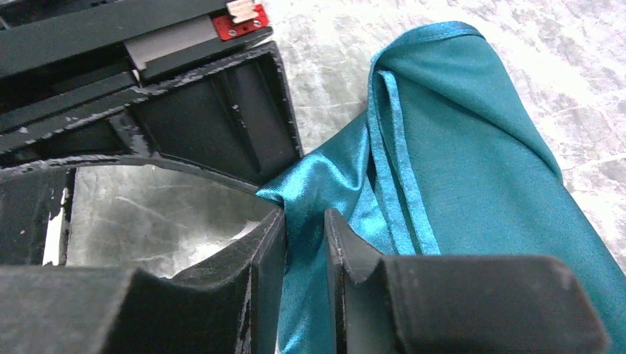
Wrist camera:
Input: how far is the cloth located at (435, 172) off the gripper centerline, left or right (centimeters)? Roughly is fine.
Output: 6 right
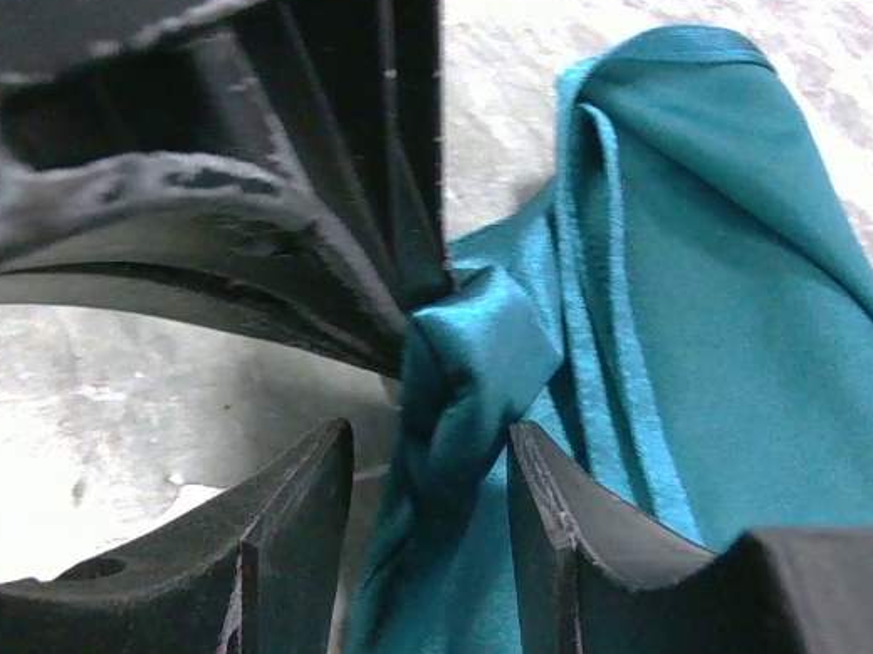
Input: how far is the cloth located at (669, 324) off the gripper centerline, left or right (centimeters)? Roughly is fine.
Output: 6 right
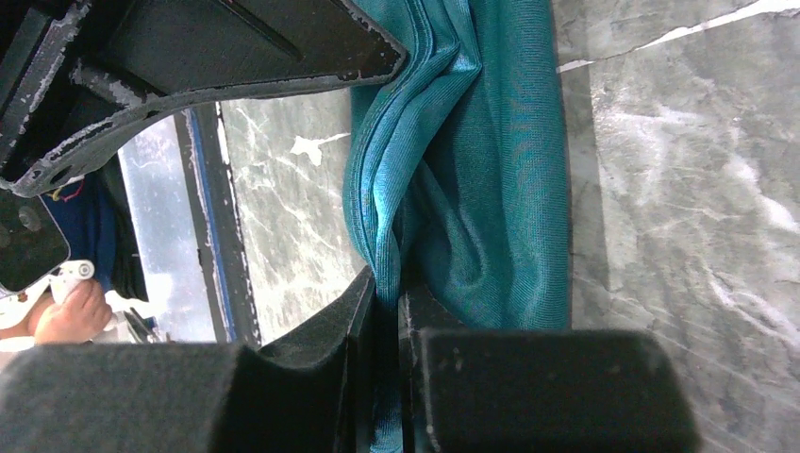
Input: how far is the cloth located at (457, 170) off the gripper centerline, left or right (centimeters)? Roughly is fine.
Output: 2 right
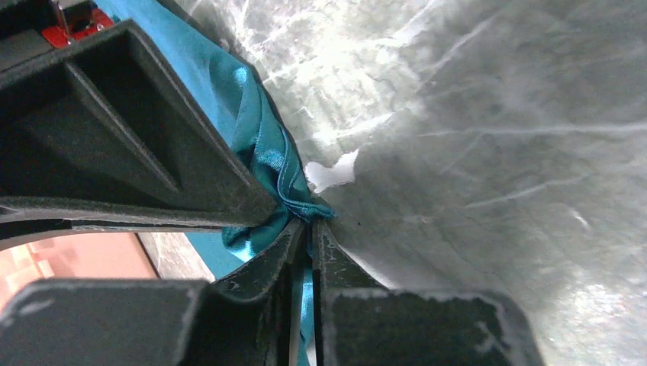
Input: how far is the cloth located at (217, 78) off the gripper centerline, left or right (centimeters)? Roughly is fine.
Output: 5 left
